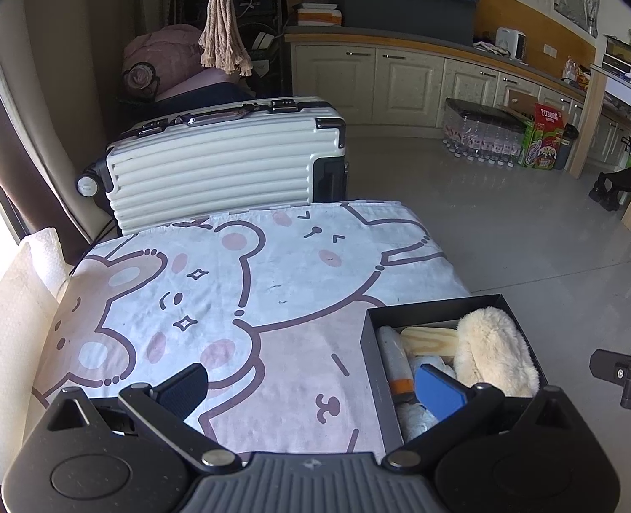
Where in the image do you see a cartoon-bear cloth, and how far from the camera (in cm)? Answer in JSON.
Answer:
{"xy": [211, 289], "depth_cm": 47.4}

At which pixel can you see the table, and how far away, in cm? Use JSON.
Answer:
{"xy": [295, 281], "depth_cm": 48.5}

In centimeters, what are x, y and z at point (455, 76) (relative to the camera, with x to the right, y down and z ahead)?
(68.7, -91.1, 126.9)

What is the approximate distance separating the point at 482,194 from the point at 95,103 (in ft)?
4.315

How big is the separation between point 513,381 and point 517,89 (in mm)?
1753

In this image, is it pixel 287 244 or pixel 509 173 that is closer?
pixel 287 244

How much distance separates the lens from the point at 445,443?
0.197 feet

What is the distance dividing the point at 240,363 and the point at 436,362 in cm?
24.2

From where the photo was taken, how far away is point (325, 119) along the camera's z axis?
55.1cm

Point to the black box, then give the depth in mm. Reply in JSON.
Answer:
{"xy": [371, 365], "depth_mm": 344}

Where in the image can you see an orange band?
[401, 387]

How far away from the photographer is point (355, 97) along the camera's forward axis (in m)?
1.312

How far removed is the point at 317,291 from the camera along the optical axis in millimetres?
470

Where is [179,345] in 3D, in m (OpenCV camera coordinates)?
(-0.190, 0.119, 0.396)

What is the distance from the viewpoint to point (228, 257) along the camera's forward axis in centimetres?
53.1

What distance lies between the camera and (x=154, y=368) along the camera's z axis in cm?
36.7

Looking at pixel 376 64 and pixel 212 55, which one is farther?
pixel 376 64

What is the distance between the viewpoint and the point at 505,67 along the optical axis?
121.8 centimetres

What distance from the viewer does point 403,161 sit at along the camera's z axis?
4.147ft

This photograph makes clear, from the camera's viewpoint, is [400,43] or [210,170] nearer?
[210,170]

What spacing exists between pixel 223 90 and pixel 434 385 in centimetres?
76.2

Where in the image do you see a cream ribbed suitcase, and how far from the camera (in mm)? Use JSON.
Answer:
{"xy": [224, 163], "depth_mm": 557}
